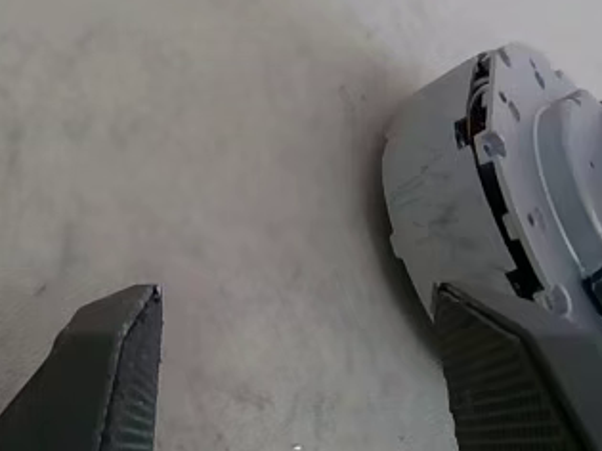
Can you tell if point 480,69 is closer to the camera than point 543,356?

No

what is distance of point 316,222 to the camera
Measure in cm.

15.9 centimetres

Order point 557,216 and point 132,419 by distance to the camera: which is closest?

Point 132,419

